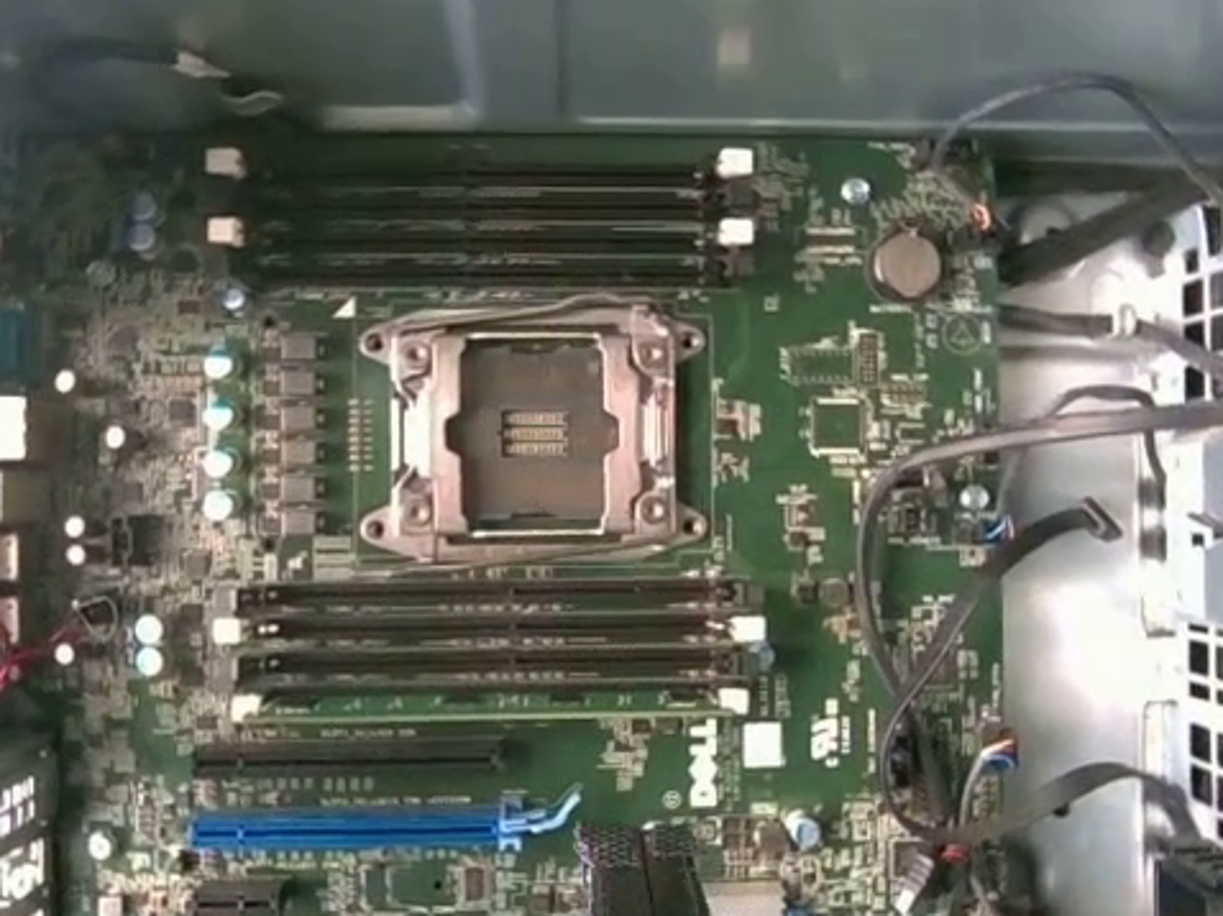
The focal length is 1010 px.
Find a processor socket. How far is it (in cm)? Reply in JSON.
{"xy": [533, 410], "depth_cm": 30.7}
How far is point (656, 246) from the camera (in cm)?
30.7
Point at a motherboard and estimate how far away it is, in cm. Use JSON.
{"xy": [466, 454], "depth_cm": 30.5}
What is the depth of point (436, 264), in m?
0.308
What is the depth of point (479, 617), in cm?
30.5
